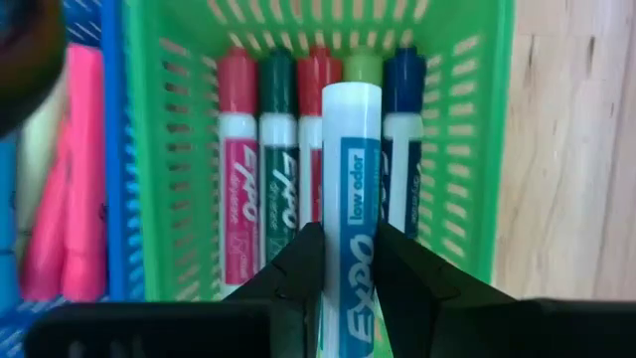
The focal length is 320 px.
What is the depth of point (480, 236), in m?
0.10
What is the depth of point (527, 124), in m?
0.15
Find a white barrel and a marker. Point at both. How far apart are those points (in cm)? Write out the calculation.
White barrel: at (352, 98), depth ≈ 8.8 cm
Marker: at (276, 70), depth ≈ 13.6 cm
Difference across the image ≈ 3.7 cm
Depth difference = 13.6 - 8.8 = 4.8 cm
Total distance = √(difference across the image² + depth difference²) = √(3.7² + 4.8²) = 6.1 cm
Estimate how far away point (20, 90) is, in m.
0.14
